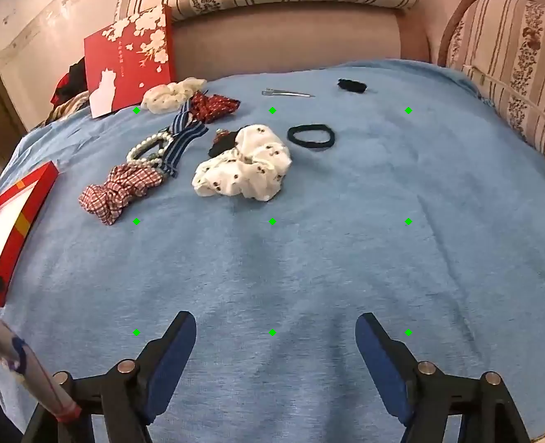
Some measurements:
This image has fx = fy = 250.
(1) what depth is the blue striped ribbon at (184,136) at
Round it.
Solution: 28 centimeters
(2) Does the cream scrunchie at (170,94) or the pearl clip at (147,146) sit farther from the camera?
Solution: the cream scrunchie
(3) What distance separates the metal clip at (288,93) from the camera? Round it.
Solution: 38 centimeters
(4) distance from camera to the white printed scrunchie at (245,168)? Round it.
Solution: 20 centimeters
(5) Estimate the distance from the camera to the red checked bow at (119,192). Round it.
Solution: 22 centimeters
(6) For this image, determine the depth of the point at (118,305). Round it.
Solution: 17 centimeters
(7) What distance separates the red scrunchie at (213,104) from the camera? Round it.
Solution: 32 centimeters
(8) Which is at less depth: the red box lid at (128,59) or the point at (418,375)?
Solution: the point at (418,375)
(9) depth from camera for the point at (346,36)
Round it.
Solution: 47 centimeters
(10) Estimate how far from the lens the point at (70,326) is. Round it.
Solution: 15 centimeters
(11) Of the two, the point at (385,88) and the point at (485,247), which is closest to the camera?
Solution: the point at (485,247)
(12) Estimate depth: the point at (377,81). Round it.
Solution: 41 centimeters
